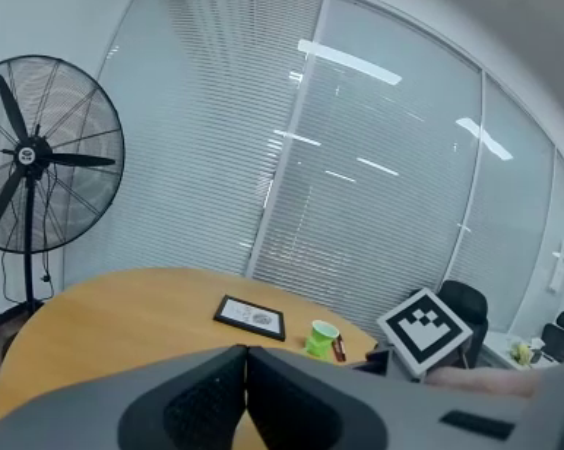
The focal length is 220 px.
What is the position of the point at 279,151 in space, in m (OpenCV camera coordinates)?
(-0.005, -0.339, 0.998)

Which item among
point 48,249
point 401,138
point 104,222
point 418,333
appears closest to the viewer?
point 418,333

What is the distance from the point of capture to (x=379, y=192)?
1.071 m

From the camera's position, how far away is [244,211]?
100.4cm

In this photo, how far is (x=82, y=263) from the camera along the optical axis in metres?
0.915

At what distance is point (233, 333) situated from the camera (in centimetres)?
50.5

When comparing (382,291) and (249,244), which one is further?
(382,291)

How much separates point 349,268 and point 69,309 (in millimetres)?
1108

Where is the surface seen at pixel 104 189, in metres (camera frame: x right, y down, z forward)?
(-0.740, -0.166, 0.746)

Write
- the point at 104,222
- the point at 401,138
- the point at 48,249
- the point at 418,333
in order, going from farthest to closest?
1. the point at 401,138
2. the point at 104,222
3. the point at 48,249
4. the point at 418,333

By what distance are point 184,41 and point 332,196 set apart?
108.7 cm

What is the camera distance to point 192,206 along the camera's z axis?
3.190 ft

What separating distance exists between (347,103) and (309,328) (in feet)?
3.306

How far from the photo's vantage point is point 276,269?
1.048 metres

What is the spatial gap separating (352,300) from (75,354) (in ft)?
3.755

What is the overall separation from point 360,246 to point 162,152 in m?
1.060

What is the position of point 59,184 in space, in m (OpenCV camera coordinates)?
(-0.927, -0.192, 0.646)

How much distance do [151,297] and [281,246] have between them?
638mm

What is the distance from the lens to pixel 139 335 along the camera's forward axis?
0.367 metres

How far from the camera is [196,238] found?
38.91 inches

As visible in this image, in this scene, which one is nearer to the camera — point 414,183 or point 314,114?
point 314,114

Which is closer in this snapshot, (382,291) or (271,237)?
(271,237)

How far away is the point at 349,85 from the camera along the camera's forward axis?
1.005 metres
